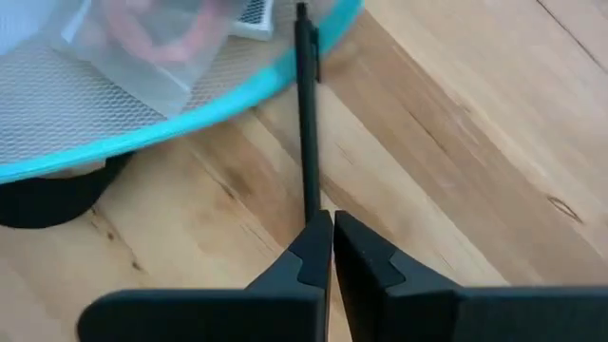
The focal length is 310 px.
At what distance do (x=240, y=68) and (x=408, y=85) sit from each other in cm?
9.6

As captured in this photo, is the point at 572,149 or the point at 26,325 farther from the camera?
the point at 26,325

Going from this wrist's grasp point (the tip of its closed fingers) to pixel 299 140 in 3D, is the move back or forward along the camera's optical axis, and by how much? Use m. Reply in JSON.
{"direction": "forward", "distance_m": 0.071}

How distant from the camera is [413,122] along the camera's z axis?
0.552ft

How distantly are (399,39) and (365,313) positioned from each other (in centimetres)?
14.6

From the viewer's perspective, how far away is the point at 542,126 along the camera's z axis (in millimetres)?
157

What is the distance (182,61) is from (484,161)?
0.585 ft

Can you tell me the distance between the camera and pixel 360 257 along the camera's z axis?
2.81 inches

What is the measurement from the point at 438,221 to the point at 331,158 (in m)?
0.069

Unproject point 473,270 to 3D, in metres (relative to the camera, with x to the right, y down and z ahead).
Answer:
(0.094, 0.054, 0.169)

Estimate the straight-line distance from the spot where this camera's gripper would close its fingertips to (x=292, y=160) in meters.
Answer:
0.079

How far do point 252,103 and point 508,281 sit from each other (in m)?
0.173

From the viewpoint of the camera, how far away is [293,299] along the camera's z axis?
34 millimetres

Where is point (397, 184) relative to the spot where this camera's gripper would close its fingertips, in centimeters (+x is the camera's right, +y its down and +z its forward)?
(4.2, -1.1, 6.4)

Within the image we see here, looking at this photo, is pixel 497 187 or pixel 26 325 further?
pixel 26 325

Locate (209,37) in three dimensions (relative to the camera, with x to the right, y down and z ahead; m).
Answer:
(-0.055, -0.078, 0.179)

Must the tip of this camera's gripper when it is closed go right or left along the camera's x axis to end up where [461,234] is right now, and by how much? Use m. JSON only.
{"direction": "right", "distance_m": 0.076}

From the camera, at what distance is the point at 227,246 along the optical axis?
0.637 ft

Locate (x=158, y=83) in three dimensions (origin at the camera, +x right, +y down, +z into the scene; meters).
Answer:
(-0.087, -0.053, 0.183)

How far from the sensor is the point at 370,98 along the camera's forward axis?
0.171 m

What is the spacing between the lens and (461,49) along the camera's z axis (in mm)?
161

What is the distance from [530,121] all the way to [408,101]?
2.44 inches

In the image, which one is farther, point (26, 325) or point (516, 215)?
point (26, 325)

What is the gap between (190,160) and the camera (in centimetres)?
19.4

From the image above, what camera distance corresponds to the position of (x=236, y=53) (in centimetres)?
18.1
